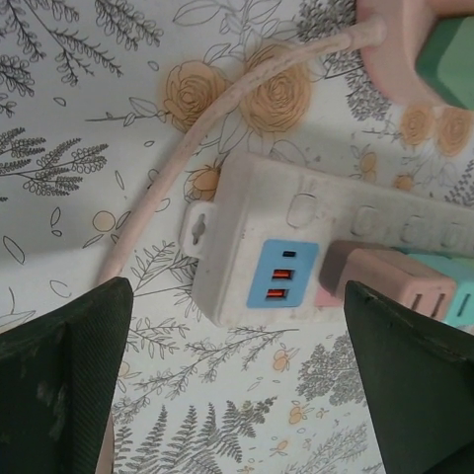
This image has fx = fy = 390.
1. Suppose something hits the white power strip at pixel (269, 199) on the side next to the round pink socket block at pixel (411, 19). Does the white power strip at pixel (269, 199) move left or right in the image?
Left
2. After a pan to centre the round pink socket block at pixel (411, 19) that goes twice as far as needed, on which side of centre does the round pink socket block at pixel (411, 19) end up, left or right?
Left
3. If this photo were flipped upside down, would the white power strip at pixel (269, 199) appear below the round pink socket block at pixel (411, 19)?
No
